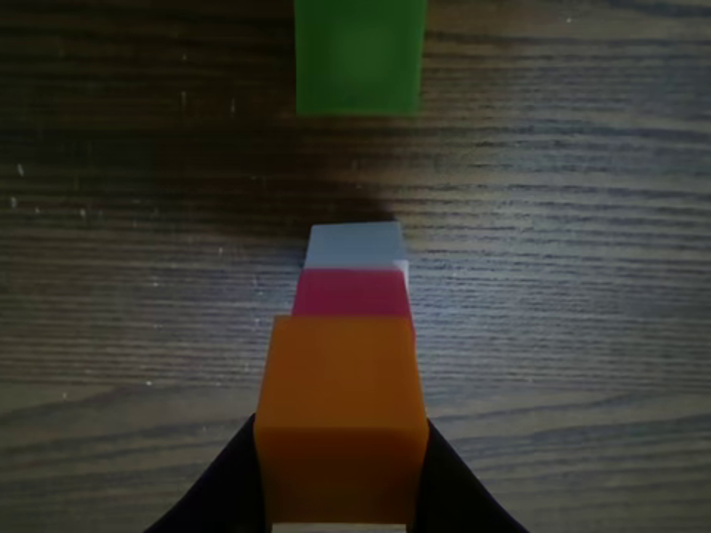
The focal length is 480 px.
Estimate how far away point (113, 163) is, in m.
0.134
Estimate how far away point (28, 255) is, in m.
0.148
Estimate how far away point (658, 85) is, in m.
0.122
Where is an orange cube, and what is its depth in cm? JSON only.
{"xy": [339, 409], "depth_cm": 7.9}
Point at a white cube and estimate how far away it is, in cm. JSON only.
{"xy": [354, 245], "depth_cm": 12.9}
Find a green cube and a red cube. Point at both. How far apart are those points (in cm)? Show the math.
Green cube: pixel (359, 57), depth ≈ 9.7 cm
Red cube: pixel (353, 293), depth ≈ 11.1 cm
Difference in the image plane ≈ 4.9 cm
Depth difference = 11.1 − 9.7 = 1.4 cm
Total distance = √(difference in the image plane² + depth difference²) = √(4.9² + 1.4²) = 5.1 cm
